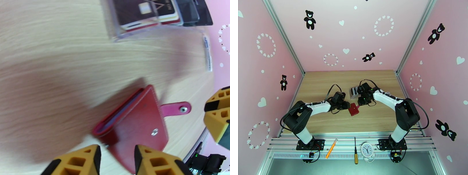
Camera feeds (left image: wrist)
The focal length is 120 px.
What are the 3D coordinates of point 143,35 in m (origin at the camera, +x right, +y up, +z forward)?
(0.032, 0.065, 0.130)

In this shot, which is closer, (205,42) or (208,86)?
(205,42)

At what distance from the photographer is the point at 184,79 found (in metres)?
0.20

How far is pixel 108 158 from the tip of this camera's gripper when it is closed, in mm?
41

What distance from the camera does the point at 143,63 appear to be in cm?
13.3

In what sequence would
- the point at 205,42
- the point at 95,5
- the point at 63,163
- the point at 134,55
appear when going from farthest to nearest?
the point at 205,42, the point at 134,55, the point at 95,5, the point at 63,163

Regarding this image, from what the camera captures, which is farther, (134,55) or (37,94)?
(134,55)

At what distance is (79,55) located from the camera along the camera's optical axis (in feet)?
0.30

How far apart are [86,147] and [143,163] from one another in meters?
0.04

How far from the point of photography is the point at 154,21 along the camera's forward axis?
88 millimetres

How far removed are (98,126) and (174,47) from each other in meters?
0.17

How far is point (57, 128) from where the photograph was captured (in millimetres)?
87

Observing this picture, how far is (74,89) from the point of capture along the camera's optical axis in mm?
94

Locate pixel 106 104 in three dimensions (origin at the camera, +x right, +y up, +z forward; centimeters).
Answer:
(-0.9, -1.3, 11.1)

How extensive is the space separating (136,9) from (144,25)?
0.02 m

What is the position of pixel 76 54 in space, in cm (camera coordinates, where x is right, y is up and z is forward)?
(-3.2, 2.9, 9.1)

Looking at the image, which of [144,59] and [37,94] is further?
[144,59]

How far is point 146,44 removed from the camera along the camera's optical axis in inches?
5.28

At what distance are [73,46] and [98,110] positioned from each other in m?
0.06

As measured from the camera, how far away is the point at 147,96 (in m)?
0.12

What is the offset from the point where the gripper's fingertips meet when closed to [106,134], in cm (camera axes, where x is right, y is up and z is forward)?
(-1.0, 1.0, 0.8)

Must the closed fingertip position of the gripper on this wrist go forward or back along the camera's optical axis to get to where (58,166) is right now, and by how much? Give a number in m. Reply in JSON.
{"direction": "back", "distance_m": 0.037}

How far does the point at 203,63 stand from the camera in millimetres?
282

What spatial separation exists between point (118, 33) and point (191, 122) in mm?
274

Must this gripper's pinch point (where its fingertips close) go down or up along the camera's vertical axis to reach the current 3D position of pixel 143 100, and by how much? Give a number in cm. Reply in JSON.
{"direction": "up", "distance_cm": 3.8}

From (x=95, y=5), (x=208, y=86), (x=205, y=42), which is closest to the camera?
(x=95, y=5)

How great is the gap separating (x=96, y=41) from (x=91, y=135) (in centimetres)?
8.5
